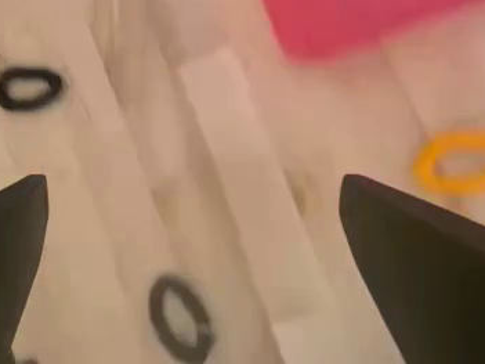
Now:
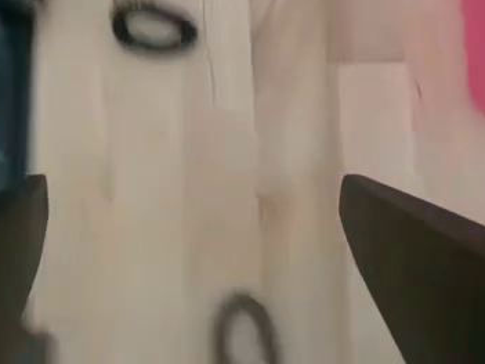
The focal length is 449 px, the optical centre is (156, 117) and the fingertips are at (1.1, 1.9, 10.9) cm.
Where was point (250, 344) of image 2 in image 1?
[182, 312]
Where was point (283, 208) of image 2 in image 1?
[171, 196]
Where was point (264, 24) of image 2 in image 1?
[111, 53]
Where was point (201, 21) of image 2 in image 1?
[62, 68]
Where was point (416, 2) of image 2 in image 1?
out of view
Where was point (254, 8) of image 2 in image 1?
[99, 43]
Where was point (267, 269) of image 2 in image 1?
[175, 249]
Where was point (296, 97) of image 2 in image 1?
[154, 104]
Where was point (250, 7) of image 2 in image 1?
[96, 43]
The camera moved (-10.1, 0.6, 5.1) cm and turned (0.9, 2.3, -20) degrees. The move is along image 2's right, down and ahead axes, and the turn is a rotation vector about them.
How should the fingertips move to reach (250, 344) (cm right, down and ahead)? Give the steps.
Same point in image 1: (182, 312)
Lens distortion: small
With the camera's turn undone = (182, 312) rotated by (-0.9, -2.3, 20) degrees = (94, 315)
Disparity in x = 94 - 250 = -156 px
Pixels from centre = 94 - 156 = -62 px
Depth = (focal length · move right - pixels from centre · move ahead) / disparity = (449 · (-10.1) - (-62) · 5.1) / (-156) = (-4534.9 - (-316.2)) / (-156) = -4218.7 / (-156) = 27.0 cm
Right of the camera = (x - centre x) · depth / focal length = (250 - 156) · 27.0 / 449 = 5.7 cm
Down from the camera = (y - centre y) · depth / focal length = (344 - 117) · 27.0 / 449 = 13.7 cm
From the fingertips = (right, down, depth) - fingertips = (5.7, 13.7, 27.0) - (1.1, 1.9, 10.9) = (4.6, 11.8, 16.1) cm
Would the fingertips close on that exact spot? no
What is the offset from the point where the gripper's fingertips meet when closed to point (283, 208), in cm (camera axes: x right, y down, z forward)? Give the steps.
Same point in image 1: (171, 196)
Lens distortion: small
With the camera's turn undone = (171, 196) rotated by (-0.9, -2.3, 20) degrees = (124, 200)
Disparity in x = 124 - 283 = -159 px
Pixels from centre = 124 - 156 = -32 px
Depth = (focal length · move right - pixels from centre · move ahead) / disparity = (449 · (-10.1) - (-32) · 5.1) / (-159) = (-4534.9 - (-163.2)) / (-159) = -4371.7 / (-159) = 27.5 cm
Right of the camera = (x - centre x) · depth / focal length = (283 - 156) · 27.5 / 449 = 7.8 cm
Down from the camera = (y - centre y) · depth / focal length = (208 - 117) · 27.5 / 449 = 5.6 cm
From the fingertips = (right, down, depth) - fingertips = (7.8, 5.6, 27.5) - (1.1, 1.9, 10.9) = (6.7, 3.7, 16.6) cm
Would the fingertips close on that exact spot? no
